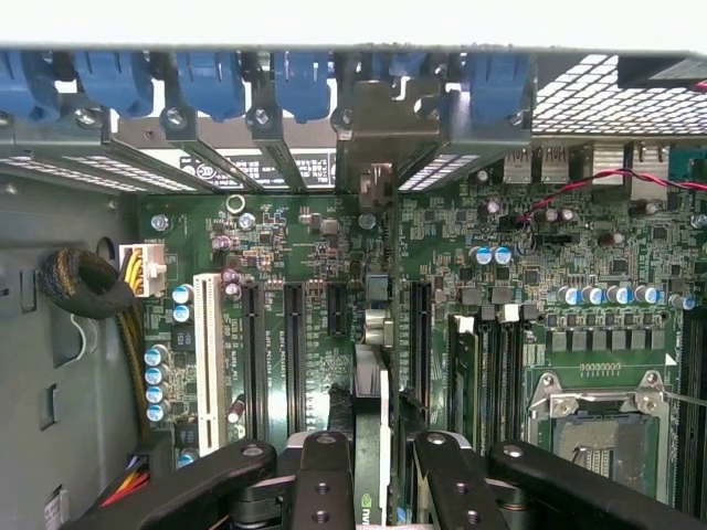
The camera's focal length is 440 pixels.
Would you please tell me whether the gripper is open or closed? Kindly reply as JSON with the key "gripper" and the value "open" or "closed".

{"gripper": "open"}

Give me the depth of pixel (442, 272). Report lengths in centimeters.

The distance from the camera to pixel (442, 272) is 21.6 cm.

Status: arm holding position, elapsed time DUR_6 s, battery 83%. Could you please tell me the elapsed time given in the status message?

The elapsed time given is DUR_6 s.

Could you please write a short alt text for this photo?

A robot gripper reaches into an open computer case with a green circuit board and a row of blue plastic latches.

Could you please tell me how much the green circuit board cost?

I'm sorry, but I can't tell the price of the board from a photo.

